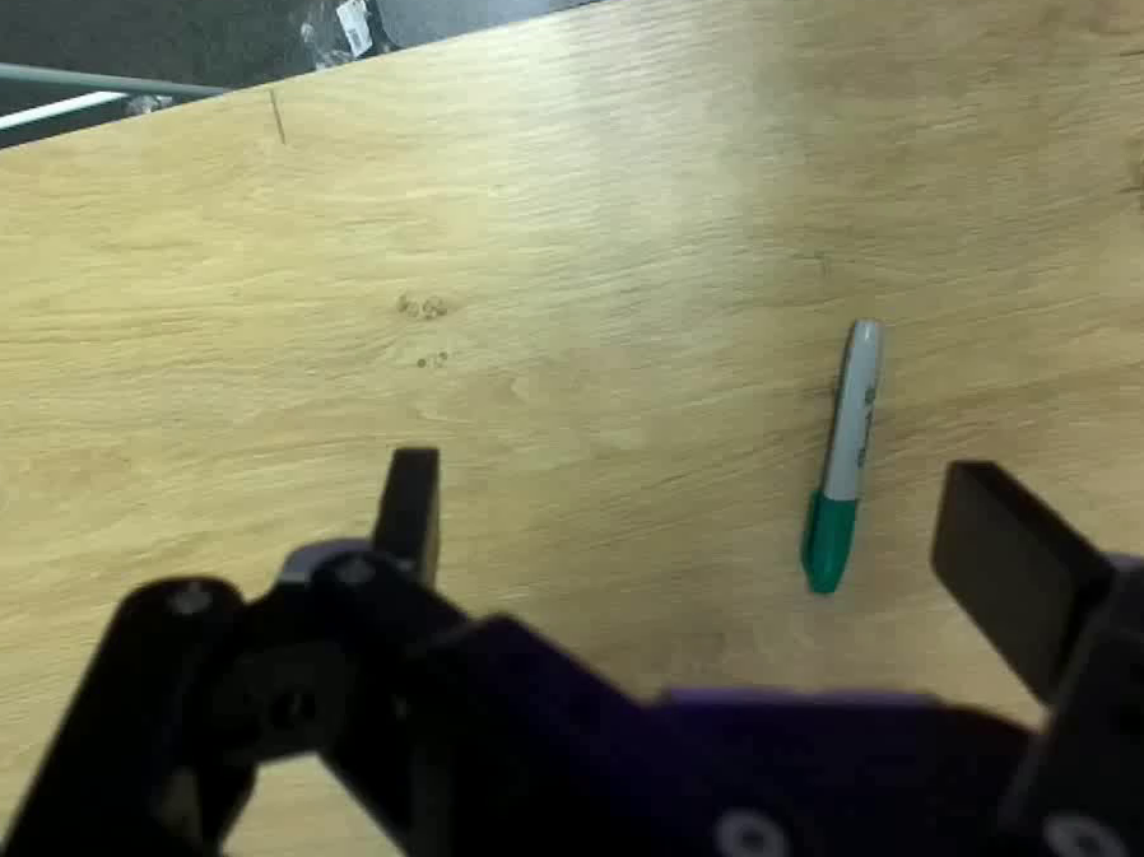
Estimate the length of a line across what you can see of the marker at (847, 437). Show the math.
Physical size ≈ 13.7 cm
Opposite edges: (818, 592), (870, 320)
Size in the image = √((870 - 818)² + (592 - 320)²) = 277 px
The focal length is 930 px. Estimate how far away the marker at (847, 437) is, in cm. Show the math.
Distance = focal length × physical size / size in the image = 930 × 13.7 / 277 = 46.0 cm
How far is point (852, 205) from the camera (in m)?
0.423
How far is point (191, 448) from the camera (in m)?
0.471
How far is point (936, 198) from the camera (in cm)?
41.9
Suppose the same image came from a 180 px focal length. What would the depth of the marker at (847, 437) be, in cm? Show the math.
Distance = focal length × physical size / size in the image = 180 × 13.7 / 277 = 8.9 cm
